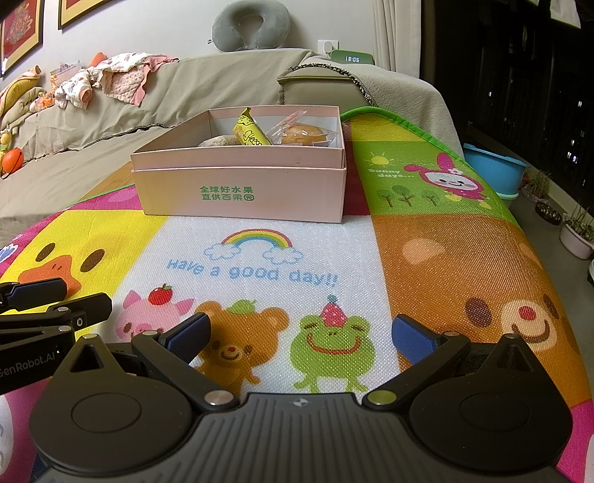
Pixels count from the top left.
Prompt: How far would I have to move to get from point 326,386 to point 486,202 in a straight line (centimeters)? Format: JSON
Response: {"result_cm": 25.3}

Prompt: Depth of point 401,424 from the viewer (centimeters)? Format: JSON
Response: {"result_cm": 4.7}

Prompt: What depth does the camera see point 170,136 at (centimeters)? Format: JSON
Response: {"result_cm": 26.1}

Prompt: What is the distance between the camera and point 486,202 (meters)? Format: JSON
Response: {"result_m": 0.246}

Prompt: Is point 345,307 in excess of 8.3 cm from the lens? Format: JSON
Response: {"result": true}

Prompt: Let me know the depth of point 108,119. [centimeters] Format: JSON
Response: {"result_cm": 71.1}

